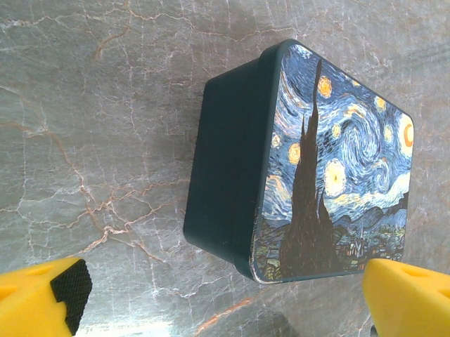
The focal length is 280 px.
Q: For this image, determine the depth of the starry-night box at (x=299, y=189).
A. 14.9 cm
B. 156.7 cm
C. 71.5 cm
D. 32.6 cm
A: A.
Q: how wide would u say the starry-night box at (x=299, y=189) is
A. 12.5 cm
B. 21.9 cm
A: A.
